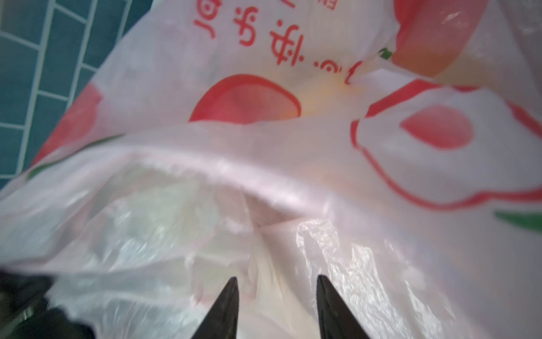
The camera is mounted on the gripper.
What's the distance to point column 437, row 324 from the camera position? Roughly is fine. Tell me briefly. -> 6 inches, roughly.
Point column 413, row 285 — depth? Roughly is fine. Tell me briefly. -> Point column 413, row 285 sits about 6 inches away.
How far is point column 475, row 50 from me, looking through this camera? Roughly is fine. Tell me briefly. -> Close to 6 inches.
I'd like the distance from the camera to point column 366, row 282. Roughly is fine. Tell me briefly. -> Somewhere near 7 inches.
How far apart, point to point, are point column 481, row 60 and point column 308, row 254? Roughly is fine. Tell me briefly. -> I'd say 8 inches.
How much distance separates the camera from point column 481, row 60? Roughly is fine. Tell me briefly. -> Around 6 inches.
